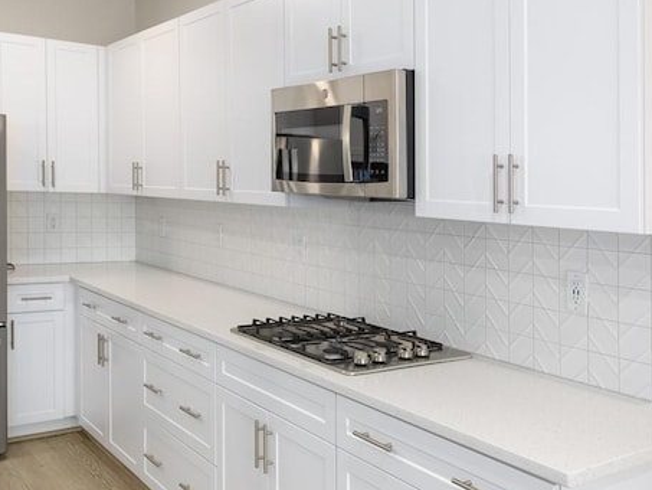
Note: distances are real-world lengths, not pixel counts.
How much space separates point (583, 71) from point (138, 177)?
310 centimetres

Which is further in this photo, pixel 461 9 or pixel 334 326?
pixel 334 326

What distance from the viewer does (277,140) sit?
2960 millimetres

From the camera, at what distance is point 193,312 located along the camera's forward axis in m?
3.36

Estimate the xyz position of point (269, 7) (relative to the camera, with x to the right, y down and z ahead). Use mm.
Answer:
(-229, -966, 3082)

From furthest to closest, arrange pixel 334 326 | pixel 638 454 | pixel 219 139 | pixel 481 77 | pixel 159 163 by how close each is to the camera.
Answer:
pixel 159 163
pixel 219 139
pixel 334 326
pixel 481 77
pixel 638 454

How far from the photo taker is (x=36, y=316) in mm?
4366

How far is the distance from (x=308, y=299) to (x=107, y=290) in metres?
1.16

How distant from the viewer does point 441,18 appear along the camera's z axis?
2.21 metres

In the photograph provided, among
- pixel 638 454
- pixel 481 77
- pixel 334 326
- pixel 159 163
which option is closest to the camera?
pixel 638 454

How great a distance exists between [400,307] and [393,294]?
0.06 m

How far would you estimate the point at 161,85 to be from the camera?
4087 mm

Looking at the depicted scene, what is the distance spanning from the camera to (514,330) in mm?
2416

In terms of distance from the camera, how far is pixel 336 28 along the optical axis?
2682 millimetres

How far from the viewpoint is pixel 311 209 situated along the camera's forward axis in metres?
3.45

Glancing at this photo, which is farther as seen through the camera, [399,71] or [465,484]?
[399,71]

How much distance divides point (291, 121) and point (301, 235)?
2.64 ft

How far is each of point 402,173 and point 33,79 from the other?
303cm

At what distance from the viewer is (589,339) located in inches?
85.8

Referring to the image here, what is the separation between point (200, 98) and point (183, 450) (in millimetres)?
1641

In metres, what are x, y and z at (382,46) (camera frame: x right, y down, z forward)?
(0.18, -0.65, 2.47)

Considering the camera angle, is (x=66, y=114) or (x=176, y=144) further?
(x=66, y=114)

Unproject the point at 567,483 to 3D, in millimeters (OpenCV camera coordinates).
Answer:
(484, 476, 1523)
